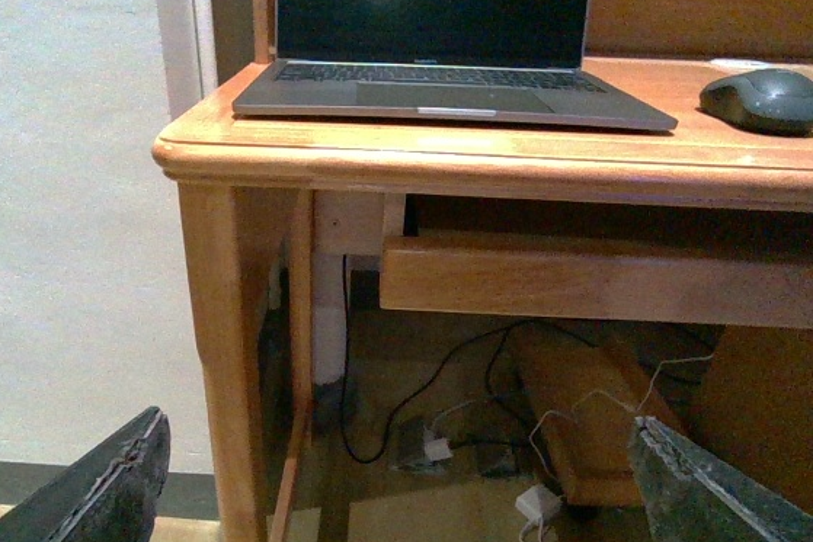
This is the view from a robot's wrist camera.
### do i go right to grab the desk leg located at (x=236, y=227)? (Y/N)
N

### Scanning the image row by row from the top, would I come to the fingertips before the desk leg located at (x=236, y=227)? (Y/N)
N

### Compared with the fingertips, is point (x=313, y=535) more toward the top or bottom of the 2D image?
bottom

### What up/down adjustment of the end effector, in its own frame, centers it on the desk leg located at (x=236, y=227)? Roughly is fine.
3 in down

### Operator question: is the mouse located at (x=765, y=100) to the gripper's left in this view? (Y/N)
N

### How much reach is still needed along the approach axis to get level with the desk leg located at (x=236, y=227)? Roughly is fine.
roughly 11 in

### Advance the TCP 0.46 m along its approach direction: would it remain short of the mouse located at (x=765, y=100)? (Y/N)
N

